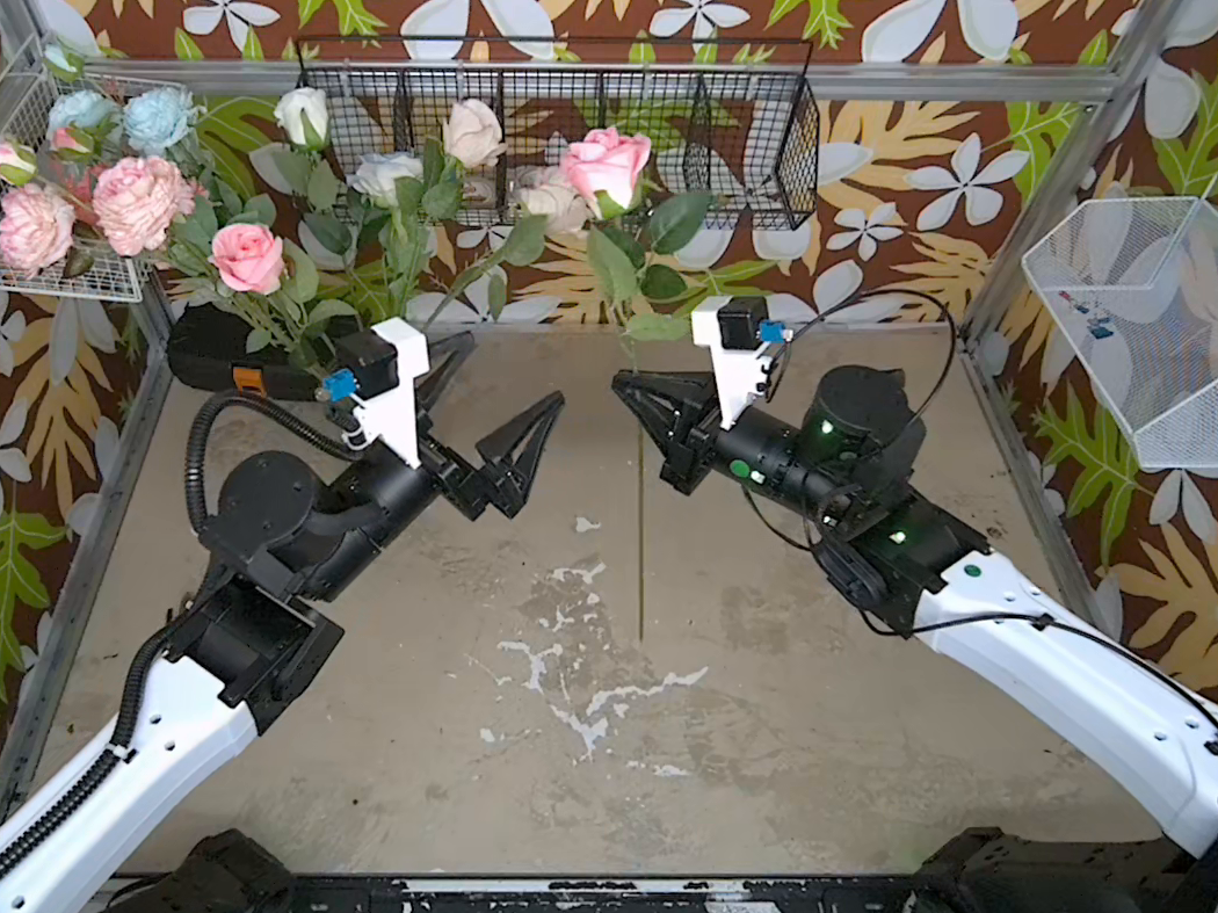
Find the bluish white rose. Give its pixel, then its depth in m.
(376, 174), 0.816 m
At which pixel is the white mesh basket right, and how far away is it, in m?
(1209, 345), 0.834 m
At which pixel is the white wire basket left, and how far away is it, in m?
(62, 185), 0.634 m
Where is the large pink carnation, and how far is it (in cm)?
(138, 201), 62.4 cm
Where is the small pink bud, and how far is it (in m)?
(11, 161), 0.584 m
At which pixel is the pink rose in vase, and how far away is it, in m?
(252, 259), 0.647 m
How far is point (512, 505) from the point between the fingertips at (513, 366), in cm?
10.3
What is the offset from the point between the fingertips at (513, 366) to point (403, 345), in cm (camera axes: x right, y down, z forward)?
-6.5, -0.7, -9.4
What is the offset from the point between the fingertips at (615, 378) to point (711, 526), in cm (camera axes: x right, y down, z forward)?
7.1, 11.6, -3.3
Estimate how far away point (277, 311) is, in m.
0.735
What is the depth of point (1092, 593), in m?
1.024
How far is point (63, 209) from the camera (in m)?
0.626
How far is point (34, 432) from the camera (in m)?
0.952
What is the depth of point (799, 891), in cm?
78.4
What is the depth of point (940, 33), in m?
0.931
